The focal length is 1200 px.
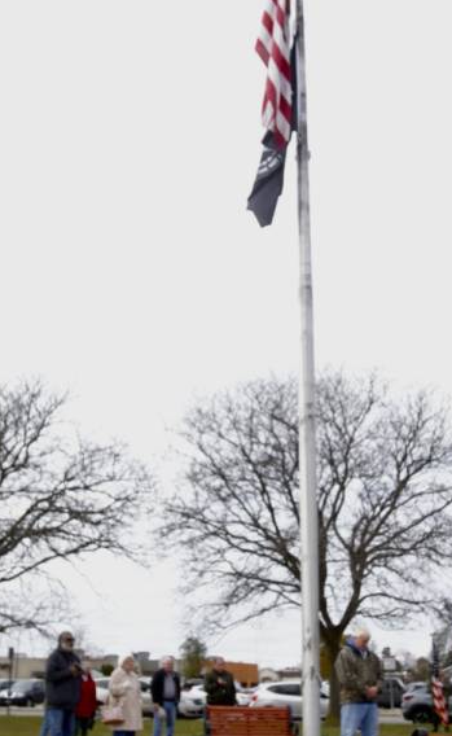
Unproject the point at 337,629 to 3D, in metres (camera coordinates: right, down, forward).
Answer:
(3.47, 8.12, 37.19)

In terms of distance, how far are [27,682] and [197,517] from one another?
112 ft

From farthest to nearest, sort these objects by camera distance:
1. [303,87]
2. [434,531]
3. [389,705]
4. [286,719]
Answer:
[389,705] > [434,531] > [286,719] > [303,87]

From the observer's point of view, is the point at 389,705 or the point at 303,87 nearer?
the point at 303,87

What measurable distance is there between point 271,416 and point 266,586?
537 centimetres

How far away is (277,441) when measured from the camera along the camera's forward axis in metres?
38.3

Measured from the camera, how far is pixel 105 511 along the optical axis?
1466 inches

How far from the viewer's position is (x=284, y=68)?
1225 cm

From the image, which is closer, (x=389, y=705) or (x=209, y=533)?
(x=209, y=533)

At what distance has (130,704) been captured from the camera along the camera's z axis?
16119 mm

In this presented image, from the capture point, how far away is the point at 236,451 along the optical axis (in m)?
38.7

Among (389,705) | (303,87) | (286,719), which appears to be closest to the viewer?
(303,87)

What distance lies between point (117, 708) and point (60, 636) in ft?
4.98

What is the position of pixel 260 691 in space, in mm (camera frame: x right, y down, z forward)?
(1109, 10086, 37497)

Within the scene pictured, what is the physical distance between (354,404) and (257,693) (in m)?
9.80

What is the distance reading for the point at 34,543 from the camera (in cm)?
3804

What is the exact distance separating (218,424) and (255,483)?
244cm

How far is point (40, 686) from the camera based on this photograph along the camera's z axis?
59.5 meters

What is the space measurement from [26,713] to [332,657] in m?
18.7

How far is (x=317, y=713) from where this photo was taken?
11.1 m

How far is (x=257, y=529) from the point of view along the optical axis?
125 ft

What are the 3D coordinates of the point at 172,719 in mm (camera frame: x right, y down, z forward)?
(-898, 6054, 20782)
